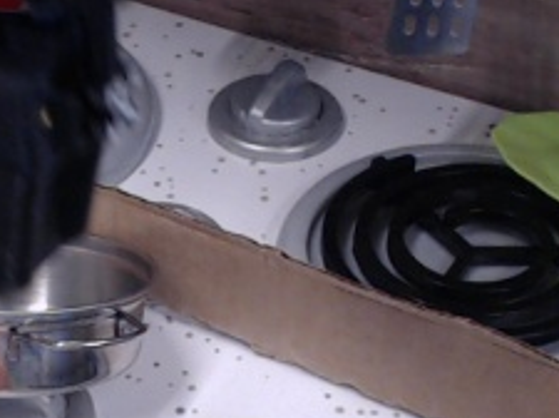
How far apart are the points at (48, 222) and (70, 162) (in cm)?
1.2
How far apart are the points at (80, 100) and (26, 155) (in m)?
0.01
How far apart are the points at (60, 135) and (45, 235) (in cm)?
3.0
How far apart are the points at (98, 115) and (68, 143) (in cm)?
1.4
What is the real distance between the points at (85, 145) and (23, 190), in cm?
2.3
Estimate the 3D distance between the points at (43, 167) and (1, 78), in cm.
1.9
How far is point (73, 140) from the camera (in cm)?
27.4
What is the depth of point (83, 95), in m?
0.26
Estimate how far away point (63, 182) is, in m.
0.29
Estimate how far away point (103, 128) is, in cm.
26.2
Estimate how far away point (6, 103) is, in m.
0.26
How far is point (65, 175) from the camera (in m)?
0.29
